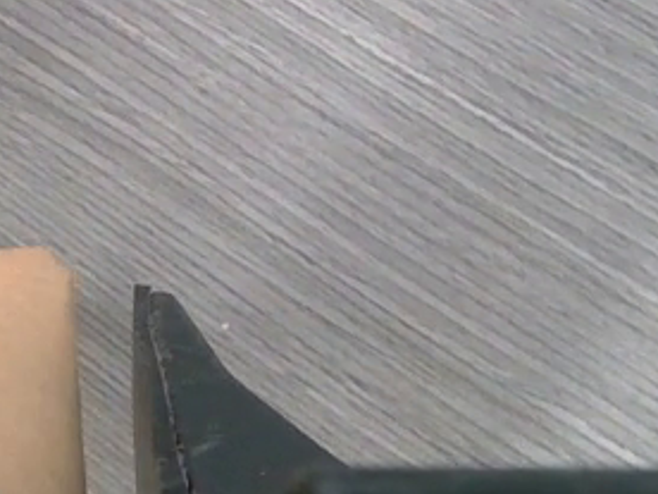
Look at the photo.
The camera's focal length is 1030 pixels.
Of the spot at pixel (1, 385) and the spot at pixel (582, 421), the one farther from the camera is the spot at pixel (582, 421).
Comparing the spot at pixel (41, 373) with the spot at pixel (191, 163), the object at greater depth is the spot at pixel (191, 163).
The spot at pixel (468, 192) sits 266 millimetres from the camera.
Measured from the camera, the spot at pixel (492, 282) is 262 millimetres away.
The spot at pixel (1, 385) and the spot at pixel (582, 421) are 184 millimetres apart.
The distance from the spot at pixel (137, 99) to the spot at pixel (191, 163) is 23 millimetres.
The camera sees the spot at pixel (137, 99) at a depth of 266 millimetres.
